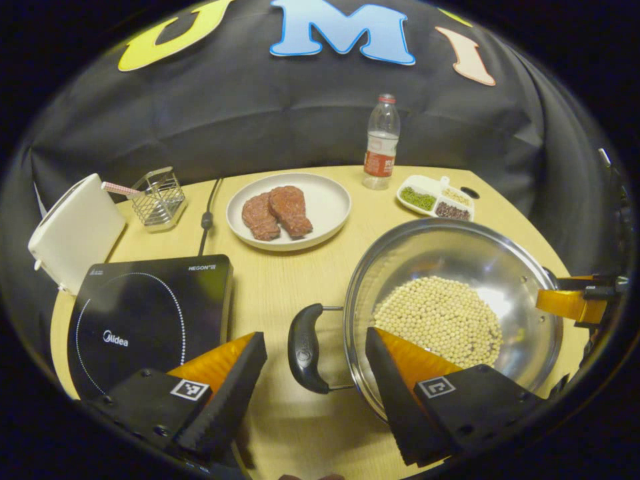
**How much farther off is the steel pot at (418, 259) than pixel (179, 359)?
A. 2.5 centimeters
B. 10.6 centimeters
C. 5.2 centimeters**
B. 10.6 centimeters

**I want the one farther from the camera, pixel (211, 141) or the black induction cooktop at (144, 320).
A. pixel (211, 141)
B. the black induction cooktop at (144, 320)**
A. pixel (211, 141)

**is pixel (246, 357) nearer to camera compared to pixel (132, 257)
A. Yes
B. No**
A. Yes

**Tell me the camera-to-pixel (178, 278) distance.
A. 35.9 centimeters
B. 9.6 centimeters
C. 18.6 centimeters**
C. 18.6 centimeters

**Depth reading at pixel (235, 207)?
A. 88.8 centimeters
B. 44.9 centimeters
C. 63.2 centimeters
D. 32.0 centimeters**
D. 32.0 centimeters

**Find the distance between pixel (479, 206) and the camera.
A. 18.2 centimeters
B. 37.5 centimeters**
B. 37.5 centimeters

